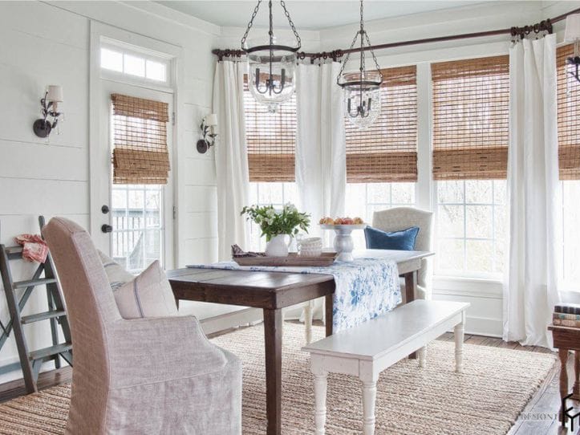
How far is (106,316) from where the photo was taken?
2.18 metres

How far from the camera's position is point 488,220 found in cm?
514

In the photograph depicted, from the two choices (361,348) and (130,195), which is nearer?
(361,348)

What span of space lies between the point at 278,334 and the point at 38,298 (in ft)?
6.90

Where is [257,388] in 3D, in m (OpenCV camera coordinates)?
(-0.20, 1.06, 3.62)

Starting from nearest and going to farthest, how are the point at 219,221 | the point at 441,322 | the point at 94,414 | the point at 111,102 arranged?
the point at 94,414
the point at 441,322
the point at 111,102
the point at 219,221

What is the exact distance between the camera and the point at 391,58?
5.42 m

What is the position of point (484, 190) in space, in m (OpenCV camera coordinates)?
(1.70, -0.24, 5.12)

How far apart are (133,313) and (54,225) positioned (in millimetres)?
450

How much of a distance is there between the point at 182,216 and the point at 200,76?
1306 mm

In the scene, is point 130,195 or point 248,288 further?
point 130,195

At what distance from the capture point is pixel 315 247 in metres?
3.58

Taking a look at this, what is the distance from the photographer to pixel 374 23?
546cm

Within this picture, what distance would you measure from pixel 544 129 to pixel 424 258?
1381mm

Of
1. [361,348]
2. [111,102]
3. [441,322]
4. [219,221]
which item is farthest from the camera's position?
[219,221]

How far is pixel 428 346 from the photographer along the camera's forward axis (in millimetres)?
4617

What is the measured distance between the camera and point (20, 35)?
152 inches

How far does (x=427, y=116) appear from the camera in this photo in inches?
208

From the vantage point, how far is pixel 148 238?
4.91m

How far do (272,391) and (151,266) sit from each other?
2.82ft

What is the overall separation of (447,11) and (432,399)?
3.40 m

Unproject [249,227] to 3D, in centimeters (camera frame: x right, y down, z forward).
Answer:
(-39, 10, 567)

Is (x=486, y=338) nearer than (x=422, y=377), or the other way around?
(x=422, y=377)
